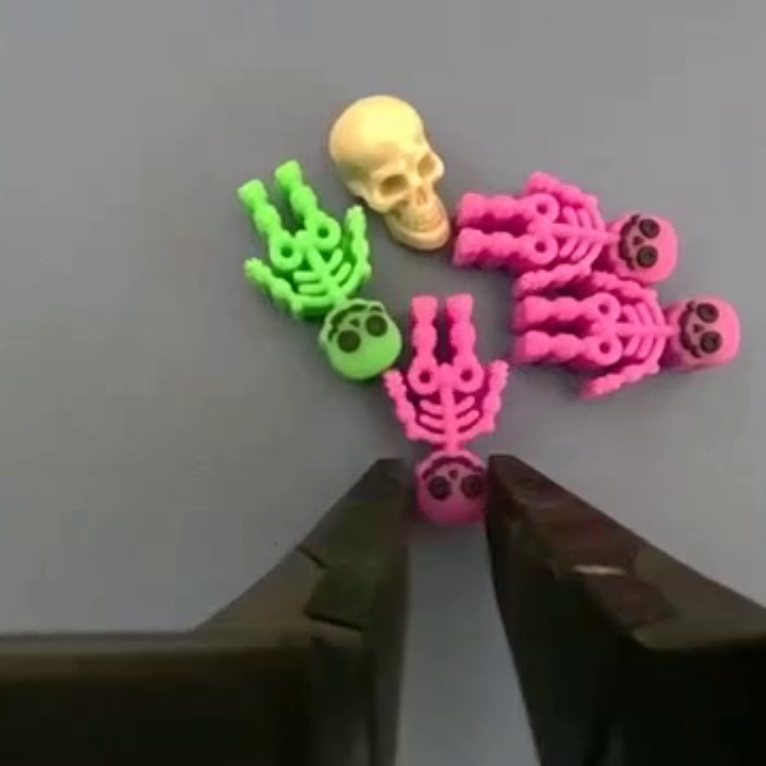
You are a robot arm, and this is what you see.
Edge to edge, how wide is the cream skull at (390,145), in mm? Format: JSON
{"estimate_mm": 14}
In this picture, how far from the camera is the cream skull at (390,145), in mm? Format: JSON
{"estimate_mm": 104}
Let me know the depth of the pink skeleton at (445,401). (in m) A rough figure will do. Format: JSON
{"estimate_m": 0.11}
